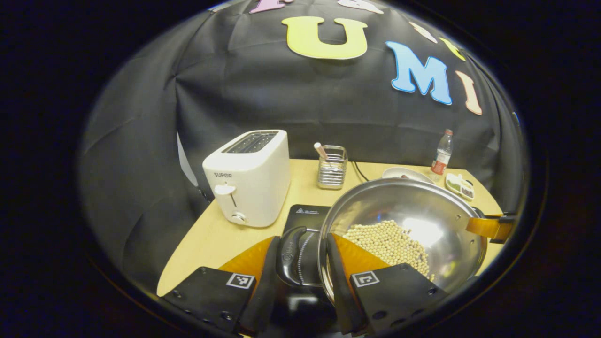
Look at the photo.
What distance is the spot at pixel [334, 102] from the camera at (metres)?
0.480 metres from the camera.
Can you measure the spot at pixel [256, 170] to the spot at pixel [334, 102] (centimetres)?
42.5 centimetres
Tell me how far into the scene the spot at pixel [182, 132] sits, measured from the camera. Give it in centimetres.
Roughly 52.4 centimetres.
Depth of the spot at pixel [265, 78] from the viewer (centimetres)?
Roughly 43.1 centimetres from the viewpoint.
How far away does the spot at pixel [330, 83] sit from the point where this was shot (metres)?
Its depth is about 0.441 metres.
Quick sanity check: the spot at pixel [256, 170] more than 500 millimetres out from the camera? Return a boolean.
False
